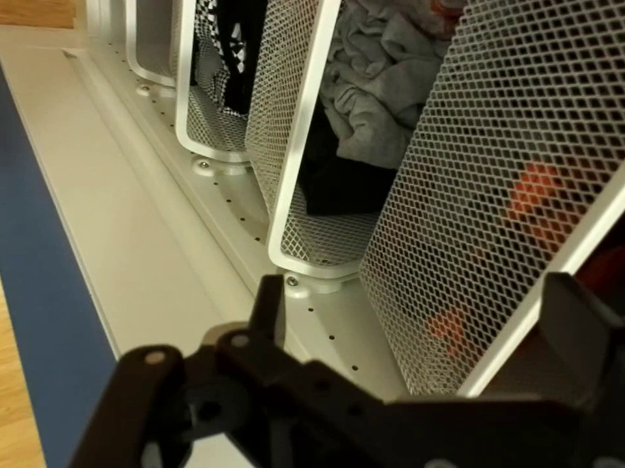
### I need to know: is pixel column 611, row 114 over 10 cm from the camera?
Yes

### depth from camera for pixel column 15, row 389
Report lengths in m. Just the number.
1.244

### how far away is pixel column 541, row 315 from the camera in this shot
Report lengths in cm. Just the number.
15.8

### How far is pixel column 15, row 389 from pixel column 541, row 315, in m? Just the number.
1.422

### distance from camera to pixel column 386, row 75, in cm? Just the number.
38.0

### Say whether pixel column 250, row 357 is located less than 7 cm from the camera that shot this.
No

